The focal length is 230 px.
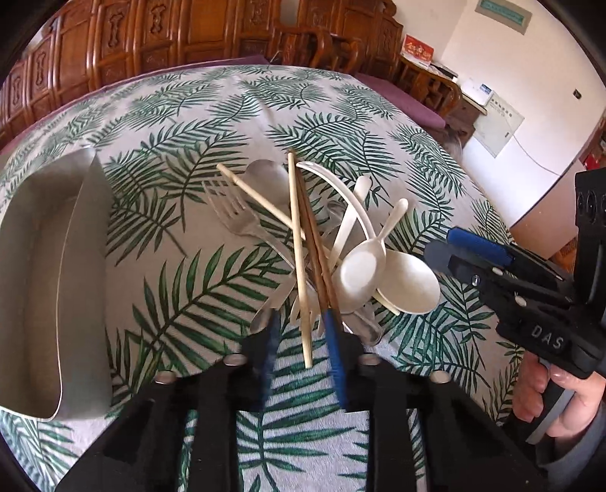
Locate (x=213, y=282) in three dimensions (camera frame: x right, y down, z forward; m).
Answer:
(-0.061, 0.017, 0.149)

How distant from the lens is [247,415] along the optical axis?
111 mm

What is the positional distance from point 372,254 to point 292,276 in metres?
0.059

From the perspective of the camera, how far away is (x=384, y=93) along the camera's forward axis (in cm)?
79.8

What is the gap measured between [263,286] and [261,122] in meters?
0.226

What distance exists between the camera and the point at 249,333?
0.453 feet

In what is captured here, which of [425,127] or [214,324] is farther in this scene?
[425,127]

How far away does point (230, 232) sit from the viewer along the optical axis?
17.2 centimetres

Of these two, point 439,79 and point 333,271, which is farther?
point 439,79

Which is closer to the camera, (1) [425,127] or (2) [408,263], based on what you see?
(2) [408,263]

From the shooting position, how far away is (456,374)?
0.149 m

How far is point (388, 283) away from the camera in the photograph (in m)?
0.163

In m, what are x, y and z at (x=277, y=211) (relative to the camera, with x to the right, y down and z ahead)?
(-0.019, -0.036, 0.178)

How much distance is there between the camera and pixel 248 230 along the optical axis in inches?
6.91

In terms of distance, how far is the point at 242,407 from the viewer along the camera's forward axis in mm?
65

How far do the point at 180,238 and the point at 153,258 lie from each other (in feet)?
0.084

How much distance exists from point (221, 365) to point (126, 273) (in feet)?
0.398
